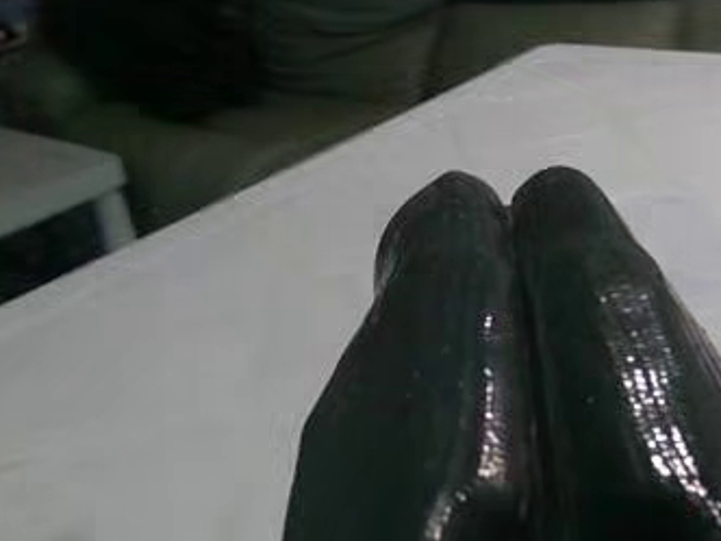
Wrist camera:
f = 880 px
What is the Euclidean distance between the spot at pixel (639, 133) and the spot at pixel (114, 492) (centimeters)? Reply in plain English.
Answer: The 3D distance between the spot at pixel (639, 133) and the spot at pixel (114, 492) comes to 40.2 centimeters.
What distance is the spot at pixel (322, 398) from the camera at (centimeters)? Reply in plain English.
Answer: The distance between the lens and the spot at pixel (322, 398) is 7.2 centimeters.
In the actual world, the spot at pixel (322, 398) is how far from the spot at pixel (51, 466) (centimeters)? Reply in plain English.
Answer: The spot at pixel (322, 398) and the spot at pixel (51, 466) are 26.9 centimeters apart.
